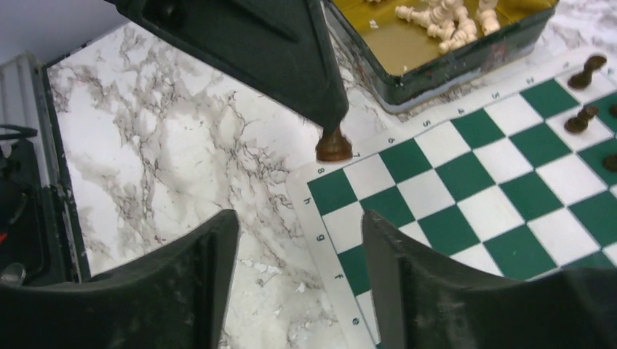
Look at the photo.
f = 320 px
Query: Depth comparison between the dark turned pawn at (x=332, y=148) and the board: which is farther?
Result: the board
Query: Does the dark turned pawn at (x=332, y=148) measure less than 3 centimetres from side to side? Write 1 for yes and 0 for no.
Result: 1
